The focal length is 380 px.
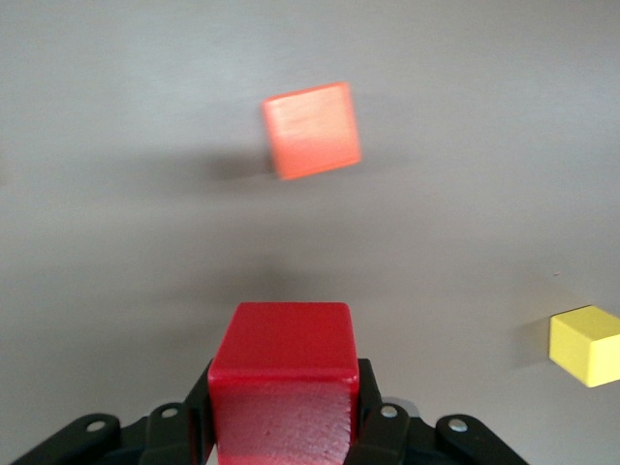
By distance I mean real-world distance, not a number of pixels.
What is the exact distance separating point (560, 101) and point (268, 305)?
0.977 feet

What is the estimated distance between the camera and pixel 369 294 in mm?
324

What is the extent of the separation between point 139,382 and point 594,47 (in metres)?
0.456

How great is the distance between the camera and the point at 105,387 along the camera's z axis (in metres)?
0.303

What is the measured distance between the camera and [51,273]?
270 millimetres

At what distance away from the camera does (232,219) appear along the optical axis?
0.283 meters

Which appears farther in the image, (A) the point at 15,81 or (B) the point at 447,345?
(B) the point at 447,345

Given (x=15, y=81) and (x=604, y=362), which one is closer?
(x=15, y=81)

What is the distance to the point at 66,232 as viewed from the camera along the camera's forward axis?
0.865 feet

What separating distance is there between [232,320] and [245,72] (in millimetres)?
179

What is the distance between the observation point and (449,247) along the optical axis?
324mm

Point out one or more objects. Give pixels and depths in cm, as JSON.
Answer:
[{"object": "orange-red cube", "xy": [312, 129], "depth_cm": 23.1}, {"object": "yellow block", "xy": [587, 345], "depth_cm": 32.8}, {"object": "red block", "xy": [284, 373], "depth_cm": 12.3}]

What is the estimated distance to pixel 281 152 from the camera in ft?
0.758

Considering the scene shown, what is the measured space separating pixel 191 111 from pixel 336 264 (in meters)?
0.159

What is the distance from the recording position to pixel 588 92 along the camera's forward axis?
0.307 meters

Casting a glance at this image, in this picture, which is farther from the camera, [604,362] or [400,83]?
[604,362]

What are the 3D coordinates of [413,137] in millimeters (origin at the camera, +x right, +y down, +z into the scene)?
(78, -77, 290)

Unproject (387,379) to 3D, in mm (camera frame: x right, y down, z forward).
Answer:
(70, 135, 353)
